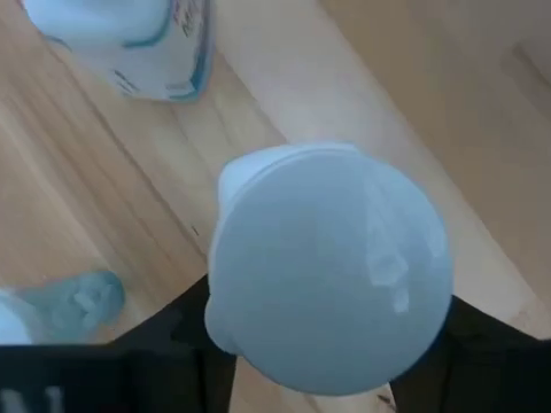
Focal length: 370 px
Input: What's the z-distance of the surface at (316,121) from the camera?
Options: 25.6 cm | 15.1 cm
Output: 15.1 cm
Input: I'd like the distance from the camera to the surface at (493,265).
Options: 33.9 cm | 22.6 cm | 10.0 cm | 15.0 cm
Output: 15.0 cm
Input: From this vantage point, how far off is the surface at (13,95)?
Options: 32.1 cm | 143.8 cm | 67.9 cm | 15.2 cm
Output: 15.2 cm
